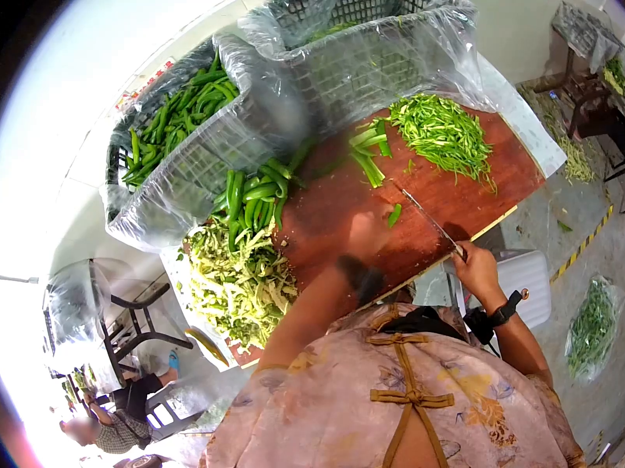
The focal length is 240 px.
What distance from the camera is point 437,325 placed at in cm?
33.6

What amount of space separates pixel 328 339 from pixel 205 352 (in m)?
0.488

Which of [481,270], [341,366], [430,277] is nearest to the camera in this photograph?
[341,366]

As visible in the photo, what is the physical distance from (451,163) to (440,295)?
84.3 centimetres

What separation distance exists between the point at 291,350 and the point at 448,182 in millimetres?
487

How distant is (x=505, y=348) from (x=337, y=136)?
57.8cm

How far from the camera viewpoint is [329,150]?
564 mm

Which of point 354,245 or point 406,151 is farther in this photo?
point 406,151

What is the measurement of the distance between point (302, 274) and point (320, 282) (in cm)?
17.3

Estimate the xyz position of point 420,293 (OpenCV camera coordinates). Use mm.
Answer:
(539, 298, 1097)

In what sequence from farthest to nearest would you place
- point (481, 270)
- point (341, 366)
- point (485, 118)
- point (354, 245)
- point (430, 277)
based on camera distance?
point (430, 277), point (485, 118), point (354, 245), point (481, 270), point (341, 366)

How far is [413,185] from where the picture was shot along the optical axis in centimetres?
51.5

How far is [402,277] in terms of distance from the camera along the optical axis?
498 millimetres

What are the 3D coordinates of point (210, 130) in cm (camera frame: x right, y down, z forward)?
(-18.2, -18.1, 36.4)

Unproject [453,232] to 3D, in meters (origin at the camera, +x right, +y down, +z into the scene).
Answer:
(0.312, -0.007, 0.469)

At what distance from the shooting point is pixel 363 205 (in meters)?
0.530

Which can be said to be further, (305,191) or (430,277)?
(430,277)

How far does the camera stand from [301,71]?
14.07 inches

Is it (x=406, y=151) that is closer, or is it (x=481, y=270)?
(x=481, y=270)

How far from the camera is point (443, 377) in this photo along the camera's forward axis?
7.43 inches

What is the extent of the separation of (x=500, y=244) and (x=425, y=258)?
94.4cm

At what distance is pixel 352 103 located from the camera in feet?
1.710

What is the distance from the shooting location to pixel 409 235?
19.74 inches
